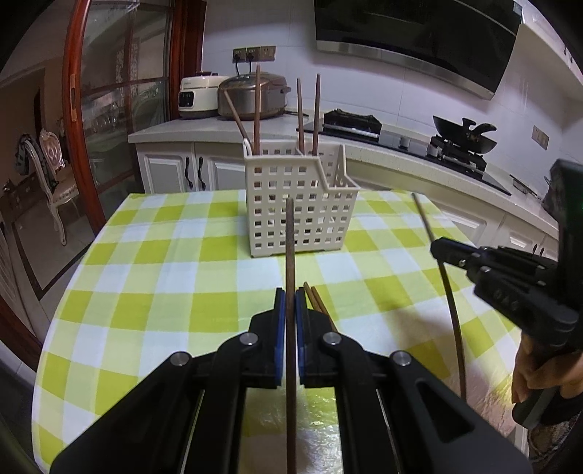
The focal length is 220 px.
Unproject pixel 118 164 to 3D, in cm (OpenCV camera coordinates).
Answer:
(-90.6, -39.9, 87.8)

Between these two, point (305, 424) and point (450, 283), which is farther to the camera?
point (450, 283)

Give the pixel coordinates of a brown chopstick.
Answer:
(290,248)

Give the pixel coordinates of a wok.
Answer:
[466, 134]

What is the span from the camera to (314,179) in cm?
25.9

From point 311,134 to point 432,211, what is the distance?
0.41m

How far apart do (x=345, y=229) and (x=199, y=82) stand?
1.00m

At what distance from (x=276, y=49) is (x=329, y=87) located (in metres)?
0.37

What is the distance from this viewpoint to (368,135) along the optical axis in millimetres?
704

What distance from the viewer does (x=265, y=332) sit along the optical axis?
0.279 feet

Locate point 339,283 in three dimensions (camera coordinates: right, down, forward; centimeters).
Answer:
(6.4, 5.8, 29.2)

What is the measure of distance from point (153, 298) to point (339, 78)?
3.853 feet

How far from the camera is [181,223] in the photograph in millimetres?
373

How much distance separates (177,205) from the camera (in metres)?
0.42

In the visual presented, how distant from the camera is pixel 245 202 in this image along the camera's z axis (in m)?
0.44

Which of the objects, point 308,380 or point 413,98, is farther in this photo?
point 413,98

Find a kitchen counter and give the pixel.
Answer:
[204,127]

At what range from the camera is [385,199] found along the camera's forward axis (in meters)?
0.51

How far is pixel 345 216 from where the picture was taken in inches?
12.19

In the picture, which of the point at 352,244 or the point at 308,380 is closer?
the point at 308,380

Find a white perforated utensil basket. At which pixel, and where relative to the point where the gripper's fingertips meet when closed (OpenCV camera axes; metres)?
[306,191], offset (0.020, -0.093, 0.137)
